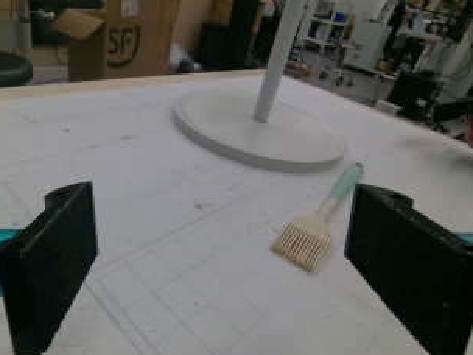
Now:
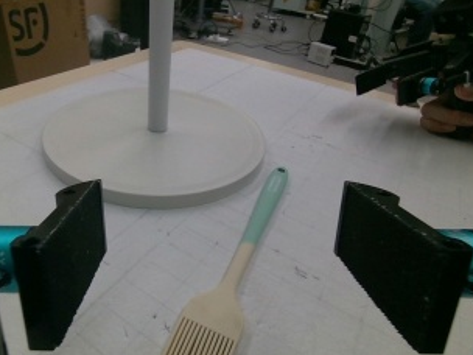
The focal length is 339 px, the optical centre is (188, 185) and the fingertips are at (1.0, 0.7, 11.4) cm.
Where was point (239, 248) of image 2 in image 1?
[327, 200]
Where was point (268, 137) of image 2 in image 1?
[347, 143]
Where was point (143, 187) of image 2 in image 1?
[254, 150]
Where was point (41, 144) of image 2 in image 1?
[173, 112]
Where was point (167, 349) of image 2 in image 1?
[278, 238]
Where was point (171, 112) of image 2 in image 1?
[269, 112]
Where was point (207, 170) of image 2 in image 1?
[301, 151]
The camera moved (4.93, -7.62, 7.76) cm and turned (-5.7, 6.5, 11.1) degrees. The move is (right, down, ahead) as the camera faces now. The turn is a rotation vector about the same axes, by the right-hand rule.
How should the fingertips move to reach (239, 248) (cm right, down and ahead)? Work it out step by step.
Same point in image 1: (327, 200)
Lens distortion: small
Corrected for the turn = (327, 200) rotated by (5.7, -6.5, -11.1) degrees = (282, 144)
Disparity in y = 144 - 248 = -104 px
Pixels from centre = 144 - 185 = -41 px
Depth = (focal length · move down - pixels from centre · move ahead) / disparity = (339 · (-7.62) - (-41) · 7.76) / (-104) = (-2583.18 - (-318.16)) / (-104) = -2265.02 / (-104) = 21.8 cm
Right of the camera = (x - centre x) · depth / focal length = (239 - 188) · 21.8 / 339 = 3.3 cm
Down from the camera = (y - centre y) · depth / focal length = (248 - 185) · 21.8 / 339 = 4.1 cm
From the fingertips = (right, down, depth) - fingertips = (3.3, 4.1, 21.8) - (1.0, 0.7, 11.4) = (2.3, 3.4, 10.4) cm
Between the fingers? no
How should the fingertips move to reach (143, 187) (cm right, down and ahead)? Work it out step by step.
Same point in image 1: (254, 150)
Lens distortion: small
Corrected for the turn = (254, 150) rotated by (5.7, -6.5, -11.1) degrees = (205, 108)
Disparity in y = 108 - 187 = -79 px
Pixels from centre = 108 - 185 = -77 px
Depth = (focal length · move down - pixels from centre · move ahead) / disparity = (339 · (-7.62) - (-77) · 7.76) / (-79) = (-2583.18 - (-597.52)) / (-79) = -1985.66 / (-79) = 25.1 cm
Right of the camera = (x - centre x) · depth / focal length = (143 - 188) · 25.1 / 339 = -3.3 cm
Down from the camera = (y - centre y) · depth / focal length = (187 - 185) · 25.1 / 339 = 0.1 cm
From the fingertips = (right, down, depth) - fingertips = (-3.3, 0.1, 25.1) - (1.0, 0.7, 11.4) = (-4.3, -0.6, 13.7) cm
Between the fingers? no
